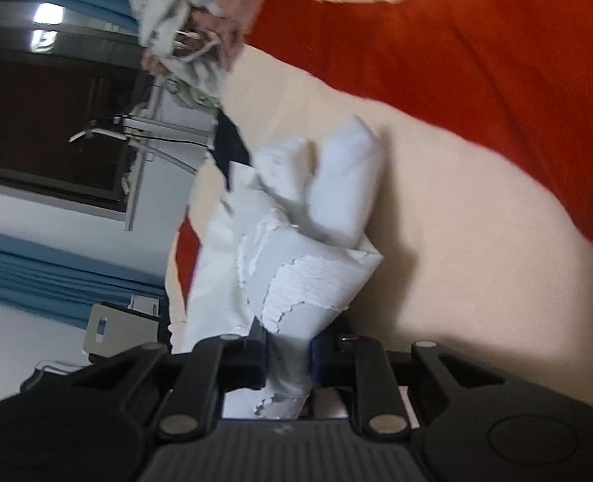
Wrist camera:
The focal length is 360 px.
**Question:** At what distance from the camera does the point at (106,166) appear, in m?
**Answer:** 1.653 m

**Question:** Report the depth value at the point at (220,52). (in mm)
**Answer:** 1021 mm

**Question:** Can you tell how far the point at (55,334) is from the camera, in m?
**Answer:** 1.673 m

